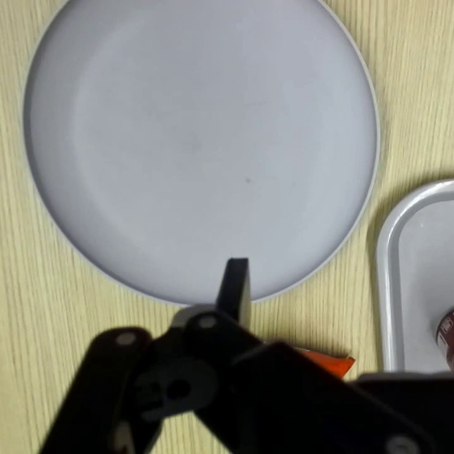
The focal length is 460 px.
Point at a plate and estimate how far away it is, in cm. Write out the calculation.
Position in the image: (200, 112)
Endpoints: (26, 152), (378, 152)
Size in the image = 378 - 26 = 352 px
Real size ≈ 26.4 cm
Depth = focal length * real size / size in the image = 460 * 26.4 / 352 = 34.5 cm
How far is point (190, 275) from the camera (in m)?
0.38
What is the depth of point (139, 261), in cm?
37.8
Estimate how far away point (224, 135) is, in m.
0.35
